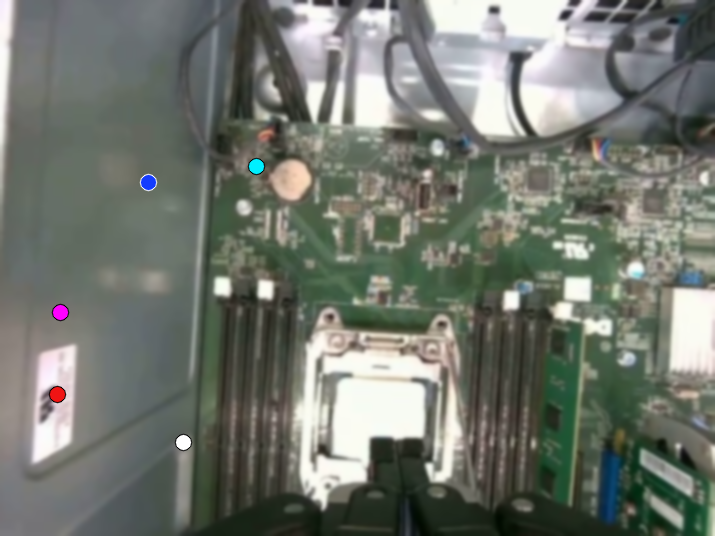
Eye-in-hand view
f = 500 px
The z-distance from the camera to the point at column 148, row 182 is 19 cm.
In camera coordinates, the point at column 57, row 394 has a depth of 14 cm.
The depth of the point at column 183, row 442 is 24 cm.
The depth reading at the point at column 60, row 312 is 14 cm.
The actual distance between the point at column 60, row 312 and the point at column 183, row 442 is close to 12 cm.
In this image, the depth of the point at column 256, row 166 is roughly 25 cm.
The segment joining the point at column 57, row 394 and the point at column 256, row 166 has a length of 14 cm.
